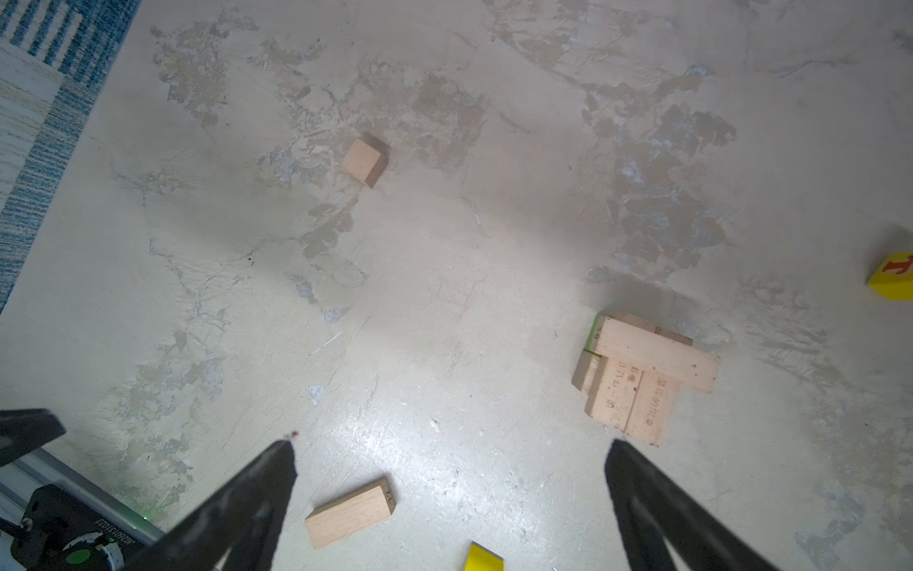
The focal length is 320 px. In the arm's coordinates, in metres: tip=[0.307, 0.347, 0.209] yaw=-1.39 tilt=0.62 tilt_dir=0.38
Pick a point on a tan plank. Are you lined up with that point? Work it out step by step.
Tan plank: pixel (353, 512)
Where the gripper would land if it went straight down: (479, 373)
Error right in the picture ≈ -0.107 m
Error up in the picture ≈ -0.107 m
Picture right, in the arm's axes = (cos(yaw), sin(yaw)) = (cos(-1.39), sin(-1.39)) = (0.180, -0.984)
Picture up, in the arm's axes = (-sin(yaw), cos(yaw)) = (0.984, 0.180)
Move = error right · picture right + error up · picture up = -0.107 · (0.180, -0.984) + (-0.107) · (0.984, 0.180) = (-0.125, 0.086) m
Target = tip + move = (0.307, 0.347) + (-0.125, 0.086) = (0.182, 0.433) m
Length of the move = √((-0.125)² + 0.086²) = 0.152 m
Lined up (within 0.02 m)? 0.152 ≥ 0.02, so no
